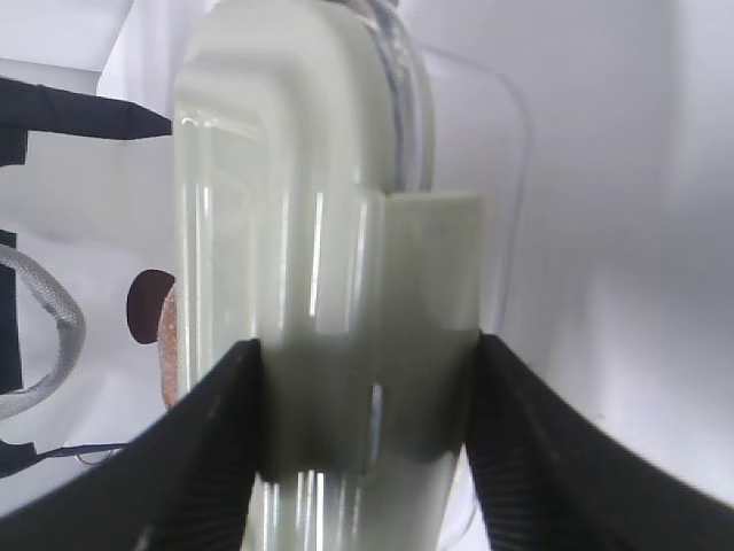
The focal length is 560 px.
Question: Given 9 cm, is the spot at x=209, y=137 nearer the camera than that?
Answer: No.

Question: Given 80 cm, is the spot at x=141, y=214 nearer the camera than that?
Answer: Yes.

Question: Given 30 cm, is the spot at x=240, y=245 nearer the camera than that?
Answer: Yes.

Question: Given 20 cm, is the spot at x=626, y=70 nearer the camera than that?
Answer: Yes.

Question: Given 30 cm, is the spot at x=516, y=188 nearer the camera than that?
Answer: Yes.

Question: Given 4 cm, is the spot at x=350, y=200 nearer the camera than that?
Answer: No.

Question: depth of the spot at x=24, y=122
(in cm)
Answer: 32.2

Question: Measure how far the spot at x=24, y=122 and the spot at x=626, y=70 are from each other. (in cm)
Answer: 32.0

